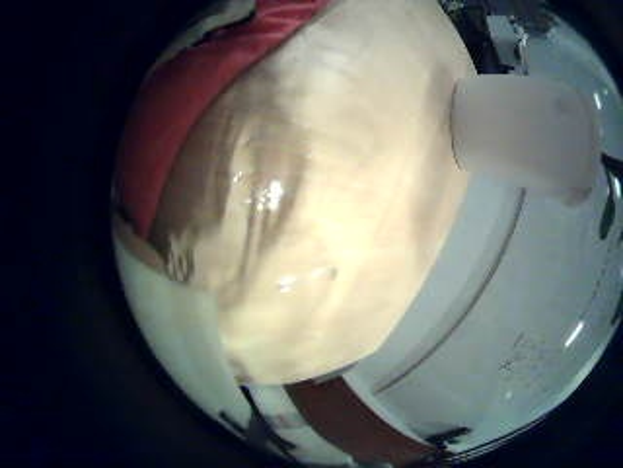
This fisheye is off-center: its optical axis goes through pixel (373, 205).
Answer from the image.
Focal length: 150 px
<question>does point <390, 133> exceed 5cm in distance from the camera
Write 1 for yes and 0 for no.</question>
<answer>1</answer>
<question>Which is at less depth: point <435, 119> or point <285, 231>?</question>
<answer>Point <285, 231>.</answer>
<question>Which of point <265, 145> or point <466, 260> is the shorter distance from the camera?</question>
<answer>Point <265, 145>.</answer>
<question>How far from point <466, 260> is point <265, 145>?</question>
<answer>80.1cm.</answer>
